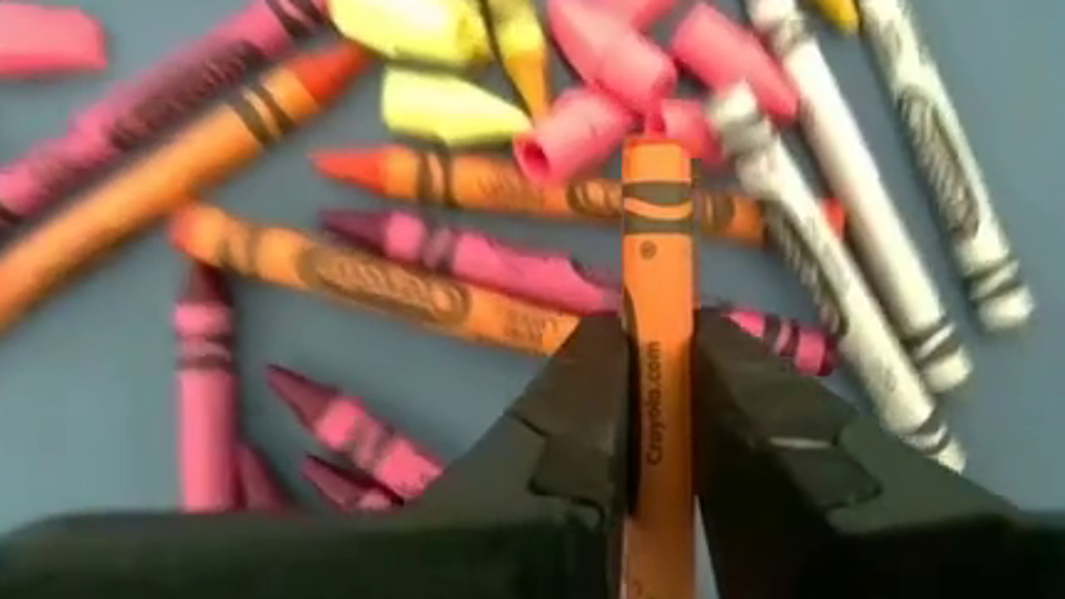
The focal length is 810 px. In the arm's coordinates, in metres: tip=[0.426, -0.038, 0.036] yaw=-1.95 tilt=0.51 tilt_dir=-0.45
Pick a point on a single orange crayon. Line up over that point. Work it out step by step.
Single orange crayon: pixel (652, 365)
Spot straight below the gripper: (628, 358)
Error right in the picture ~ -0.003 m
Error up in the picture ~ 0.000 m
Picture right, in the arm's axes = (cos(yaw), sin(yaw)) = (cos(-1.95), sin(-1.95)) = (-0.370, -0.929)
Picture up, in the arm's axes = (-sin(yaw), cos(yaw)) = (0.929, -0.370)
Move = error right * picture right + error up * picture up = -0.003 * (-0.370, -0.929) + 0.000 * (0.929, -0.370) = (0.001, 0.003) m
Target = tip + move = (0.426, -0.038) + (0.001, 0.003) = (0.427, -0.035) m
Length of the move = sqrt(0.001**2 + 0.003**2) = 0.003 m
Already lined up (within 0.02 m)? 0.003 < 0.02, so yes
